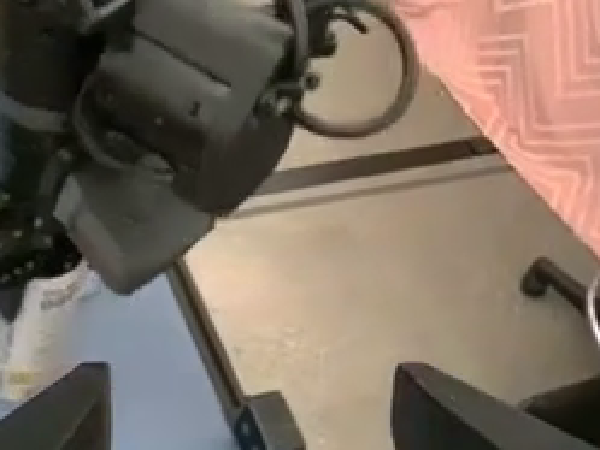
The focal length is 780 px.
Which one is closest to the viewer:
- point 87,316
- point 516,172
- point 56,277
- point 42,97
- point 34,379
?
point 42,97

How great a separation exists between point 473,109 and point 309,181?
0.63 m

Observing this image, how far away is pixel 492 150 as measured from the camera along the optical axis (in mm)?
2184

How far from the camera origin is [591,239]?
2017 mm

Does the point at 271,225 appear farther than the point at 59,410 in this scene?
Yes

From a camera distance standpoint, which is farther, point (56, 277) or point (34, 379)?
point (34, 379)

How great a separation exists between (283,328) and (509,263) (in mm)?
612

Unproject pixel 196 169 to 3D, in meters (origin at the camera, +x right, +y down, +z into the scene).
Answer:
(-0.040, -0.021, 0.294)

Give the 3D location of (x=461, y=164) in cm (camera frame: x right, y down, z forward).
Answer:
(40.4, -15.2, 210.7)

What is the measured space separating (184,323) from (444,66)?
6.189ft

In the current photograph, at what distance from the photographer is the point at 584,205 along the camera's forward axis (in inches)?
79.64

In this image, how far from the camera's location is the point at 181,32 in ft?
0.94

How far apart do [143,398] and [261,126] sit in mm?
316

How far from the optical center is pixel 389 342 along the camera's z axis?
1.64m

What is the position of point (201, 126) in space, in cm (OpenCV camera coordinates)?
(-3.7, -3.6, 28.3)

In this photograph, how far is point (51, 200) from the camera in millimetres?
356

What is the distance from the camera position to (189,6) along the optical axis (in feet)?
0.94

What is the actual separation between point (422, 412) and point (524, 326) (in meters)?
1.75

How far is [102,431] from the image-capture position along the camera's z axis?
0.09 meters

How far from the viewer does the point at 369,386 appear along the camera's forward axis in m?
1.55

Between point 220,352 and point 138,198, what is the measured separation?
26.0 cm

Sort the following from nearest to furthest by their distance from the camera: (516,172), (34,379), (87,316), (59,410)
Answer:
(59,410), (34,379), (87,316), (516,172)

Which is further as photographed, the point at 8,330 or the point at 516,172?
the point at 516,172
